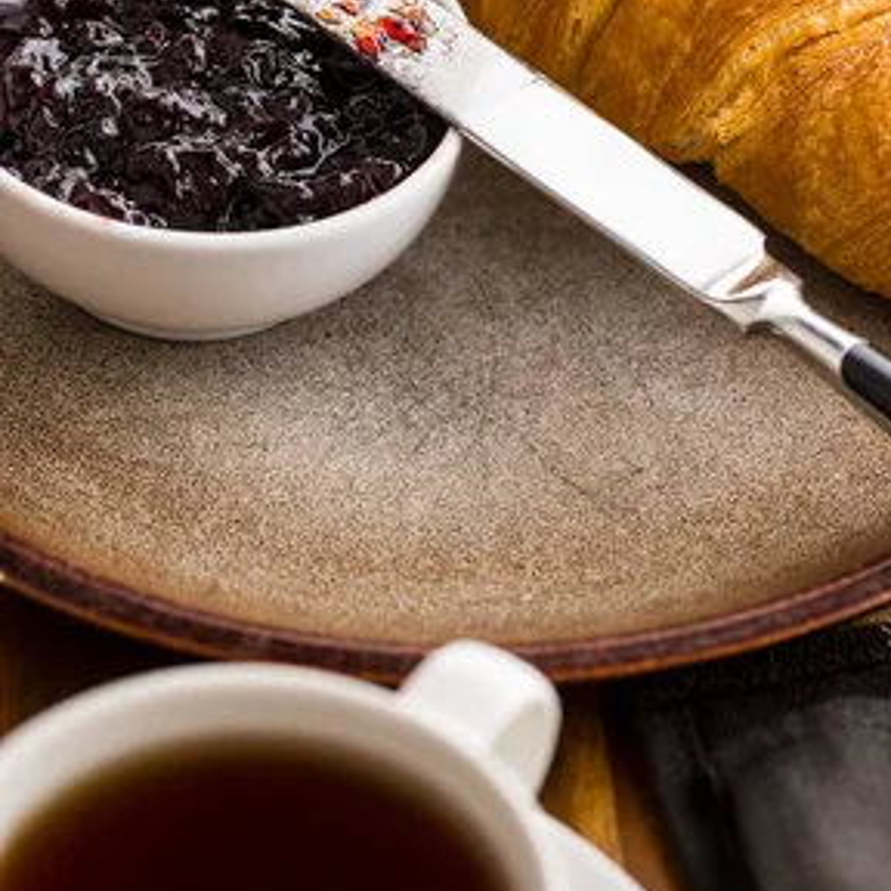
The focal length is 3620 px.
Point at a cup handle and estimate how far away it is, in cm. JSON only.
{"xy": [487, 706], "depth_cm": 43.0}
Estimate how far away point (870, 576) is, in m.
0.502
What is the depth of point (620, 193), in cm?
53.6
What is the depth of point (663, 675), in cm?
50.2
